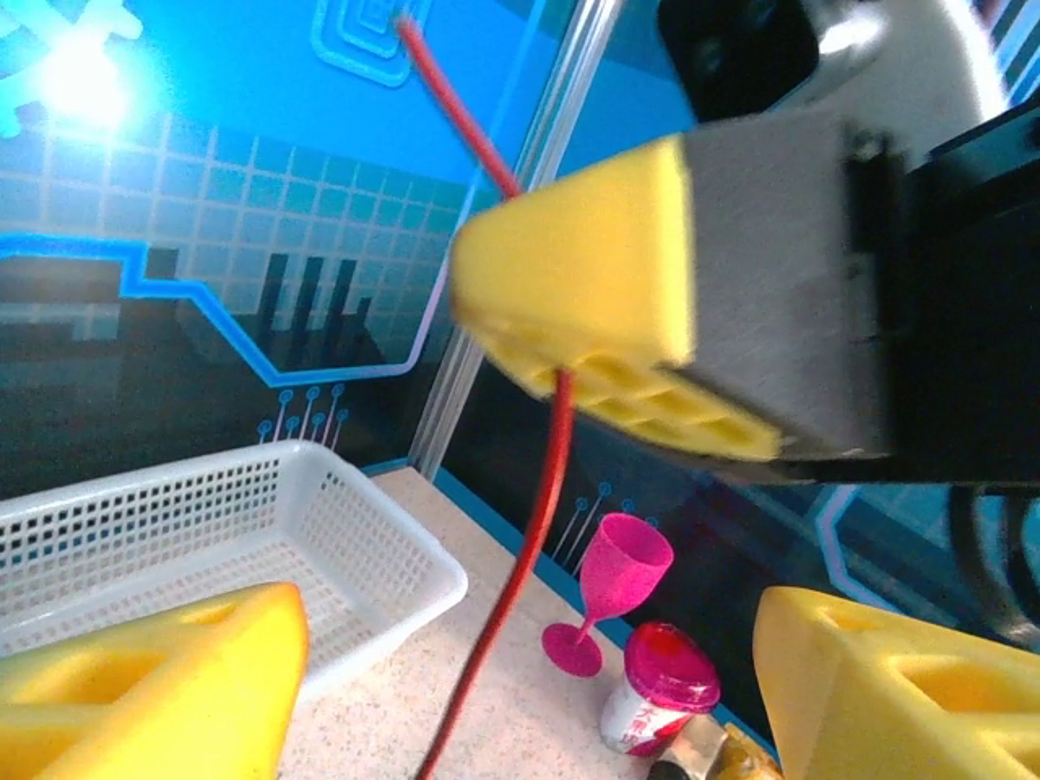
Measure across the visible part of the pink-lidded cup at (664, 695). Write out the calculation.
True span ≈ 8.3 cm
Edge pixels: (621, 680), (708, 710)
Span in the image = √((708 − 621)² + (710 − 680)²) = 92 px
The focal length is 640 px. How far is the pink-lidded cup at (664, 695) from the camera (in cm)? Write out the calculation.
Depth = focal length × true span ÷ span in the image = 640 × 8.3 ÷ 92 = 57.7 cm
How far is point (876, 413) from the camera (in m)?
0.11
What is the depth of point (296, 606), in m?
0.09
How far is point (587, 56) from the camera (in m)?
0.74
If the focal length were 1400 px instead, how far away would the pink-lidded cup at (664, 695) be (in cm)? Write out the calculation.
Depth = focal length × true span ÷ span in the image = 1400 × 8.3 ÷ 92 = 126.3 cm
